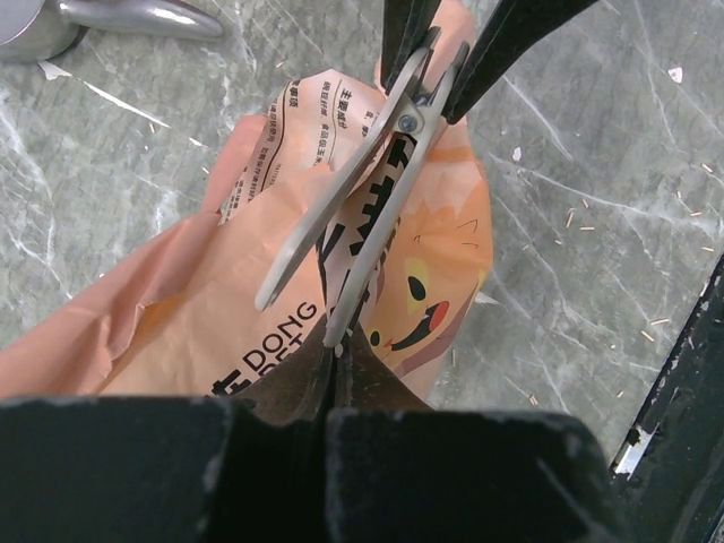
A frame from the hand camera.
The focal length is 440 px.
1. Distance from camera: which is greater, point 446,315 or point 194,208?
Point 194,208.
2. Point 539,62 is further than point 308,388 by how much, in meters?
Around 0.179 meters.
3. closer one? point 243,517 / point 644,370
Point 243,517.
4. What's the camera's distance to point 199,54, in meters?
Around 0.275 meters.
